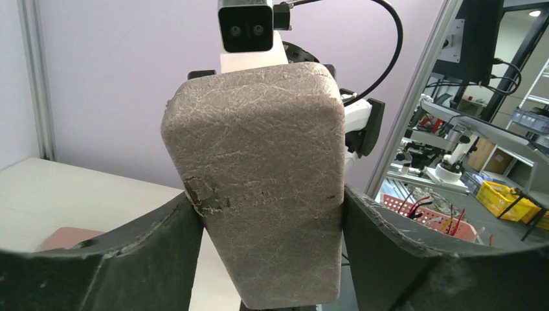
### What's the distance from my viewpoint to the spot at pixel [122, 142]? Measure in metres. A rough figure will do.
Looks like 0.87 m.

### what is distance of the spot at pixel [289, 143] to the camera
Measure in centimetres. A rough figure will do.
The depth is 10 cm.

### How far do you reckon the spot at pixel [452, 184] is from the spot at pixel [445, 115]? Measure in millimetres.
Straight line: 483 mm.

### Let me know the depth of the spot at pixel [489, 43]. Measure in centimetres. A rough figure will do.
The camera is 70 cm from the spot at pixel [489, 43].

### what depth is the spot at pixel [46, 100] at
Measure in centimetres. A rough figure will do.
Somewhere near 82 cm.

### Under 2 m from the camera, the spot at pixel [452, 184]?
Yes.

